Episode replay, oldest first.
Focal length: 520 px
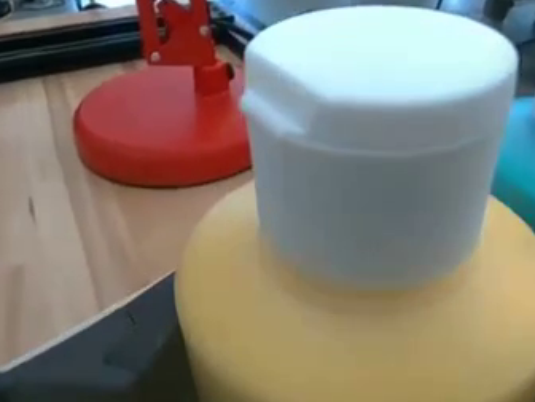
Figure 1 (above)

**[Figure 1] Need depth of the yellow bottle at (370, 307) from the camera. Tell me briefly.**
Somewhere near 6.3 cm.

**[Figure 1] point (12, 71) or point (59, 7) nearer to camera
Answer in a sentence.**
Point (12, 71) is in front.

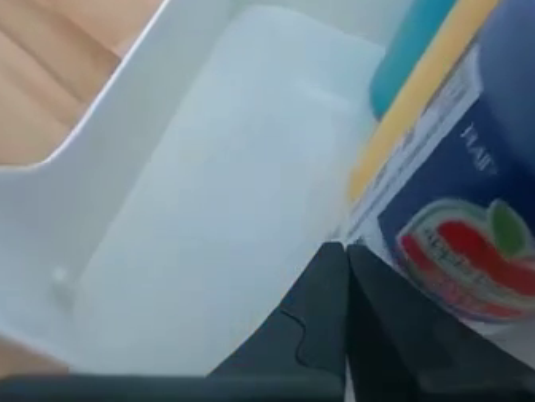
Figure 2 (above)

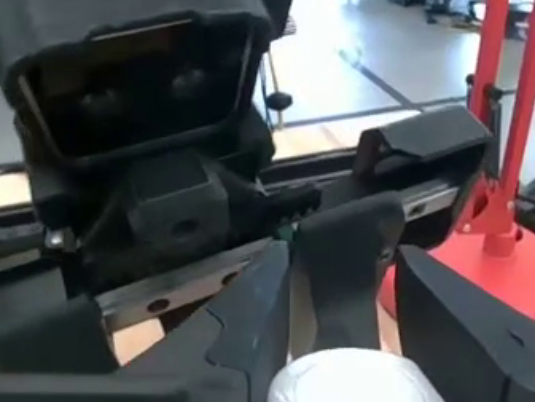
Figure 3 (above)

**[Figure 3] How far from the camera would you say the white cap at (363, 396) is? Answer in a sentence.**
The white cap at (363, 396) sits about 7.4 cm away.

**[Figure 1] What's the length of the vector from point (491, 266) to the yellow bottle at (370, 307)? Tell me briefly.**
1.8 cm

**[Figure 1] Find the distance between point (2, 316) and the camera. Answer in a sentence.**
Point (2, 316) sits about 25.8 cm away.

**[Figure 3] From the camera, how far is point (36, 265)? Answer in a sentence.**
I'd estimate 12.3 cm.

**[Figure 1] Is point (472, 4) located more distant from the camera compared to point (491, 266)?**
Yep

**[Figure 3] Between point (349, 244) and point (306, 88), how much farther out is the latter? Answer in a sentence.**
It's 309.8 cm deeper.

